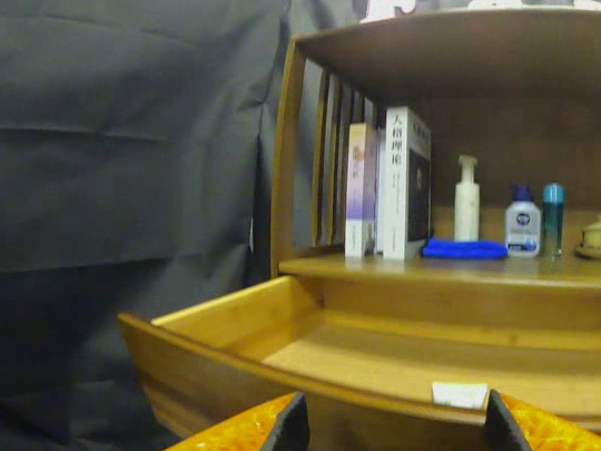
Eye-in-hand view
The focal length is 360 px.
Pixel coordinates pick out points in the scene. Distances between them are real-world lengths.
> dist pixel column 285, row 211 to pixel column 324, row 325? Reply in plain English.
Just about 20.6 cm.
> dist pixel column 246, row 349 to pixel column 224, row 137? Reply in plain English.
Just about 86.5 cm.
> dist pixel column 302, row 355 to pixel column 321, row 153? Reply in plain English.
Just about 35.7 cm.
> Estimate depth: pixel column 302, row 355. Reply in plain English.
42.8 cm from the camera.
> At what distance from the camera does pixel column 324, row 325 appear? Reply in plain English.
About 53.9 cm.
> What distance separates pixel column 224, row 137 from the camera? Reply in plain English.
It's roughly 110.5 cm from the lens.
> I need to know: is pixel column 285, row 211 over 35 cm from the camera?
Yes.
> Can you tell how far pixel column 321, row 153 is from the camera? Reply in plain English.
It's 58.7 cm away.
